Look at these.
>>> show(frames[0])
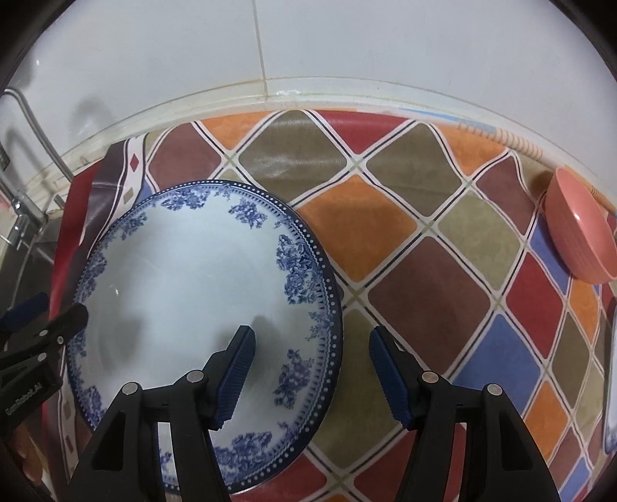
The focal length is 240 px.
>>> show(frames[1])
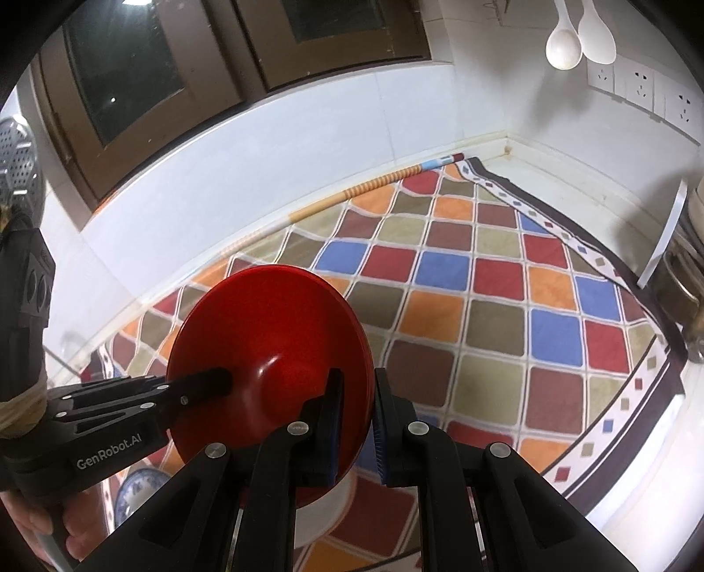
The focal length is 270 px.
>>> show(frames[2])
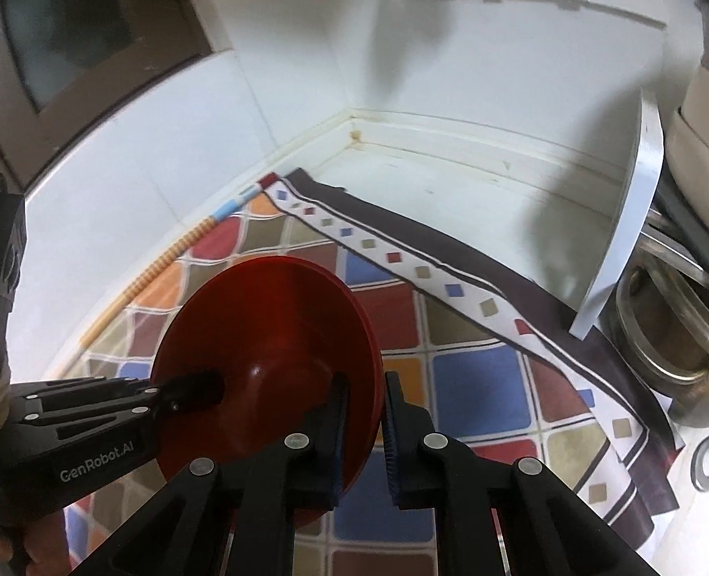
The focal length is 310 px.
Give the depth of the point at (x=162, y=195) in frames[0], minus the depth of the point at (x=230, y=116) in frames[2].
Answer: -202 millimetres
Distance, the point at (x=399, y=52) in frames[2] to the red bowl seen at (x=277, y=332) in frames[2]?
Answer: Approx. 387 millimetres
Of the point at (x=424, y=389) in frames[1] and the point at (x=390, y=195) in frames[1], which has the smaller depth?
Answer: The point at (x=424, y=389) in frames[1]
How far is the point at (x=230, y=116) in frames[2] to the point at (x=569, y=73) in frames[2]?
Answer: Approx. 411 millimetres
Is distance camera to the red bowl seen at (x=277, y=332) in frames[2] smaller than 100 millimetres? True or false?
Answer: False
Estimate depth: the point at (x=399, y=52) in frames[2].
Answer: Approx. 325 millimetres
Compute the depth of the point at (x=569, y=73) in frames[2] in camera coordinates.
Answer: Approx. 199 millimetres
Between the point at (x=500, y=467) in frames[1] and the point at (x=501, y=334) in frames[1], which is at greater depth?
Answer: The point at (x=501, y=334) in frames[1]
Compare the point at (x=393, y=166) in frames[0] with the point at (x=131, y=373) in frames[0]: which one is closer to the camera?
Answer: The point at (x=131, y=373) in frames[0]
